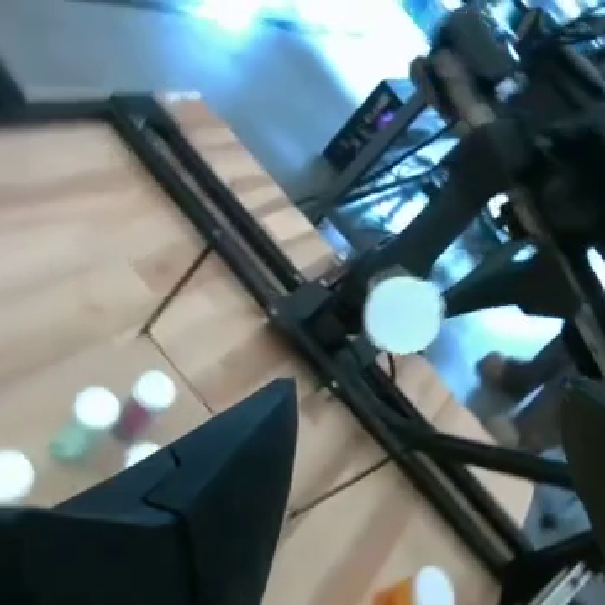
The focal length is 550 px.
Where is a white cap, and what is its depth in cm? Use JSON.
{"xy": [155, 387], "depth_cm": 37.0}
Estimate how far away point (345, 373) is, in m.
0.62
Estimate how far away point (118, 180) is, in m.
0.60
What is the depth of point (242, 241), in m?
0.68
